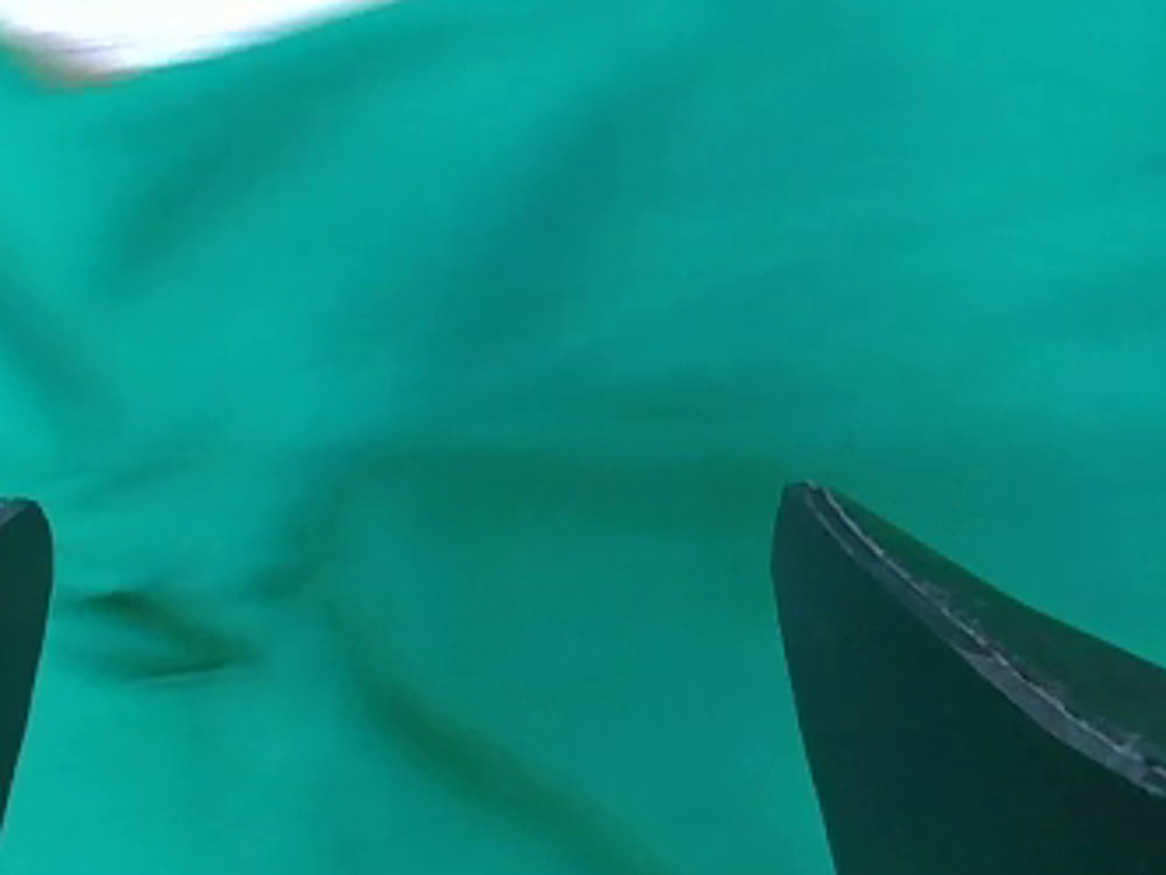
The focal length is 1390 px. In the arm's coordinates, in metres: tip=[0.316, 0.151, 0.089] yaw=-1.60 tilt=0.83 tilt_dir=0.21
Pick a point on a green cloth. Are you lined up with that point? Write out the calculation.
Green cloth: at (1097, 215)
Spot straight below the gripper: (522, 448)
Gap right in the picture ~ 0.079 m
Gap up in the picture ~ 0.033 m
Picture right, in the arm's axes = (cos(yaw), sin(yaw)) = (cos(-1.60), sin(-1.60)) = (-0.029, -1.000)
Picture up, in the arm's axes = (-sin(yaw), cos(yaw)) = (1.000, -0.029)
Move = gap right * picture right + gap up * picture up = 0.079 * (-0.029, -1.000) + 0.033 * (1.000, -0.029) = (0.031, -0.080) m
New position = tip + move = (0.316, 0.151) + (0.031, -0.080) = (0.347, 0.071) m
Distance to move = sqrt(0.031**2 + (-0.080)**2) = 0.086 m
Lined up (within 0.02 m)? 0.086 >= 0.02, so no
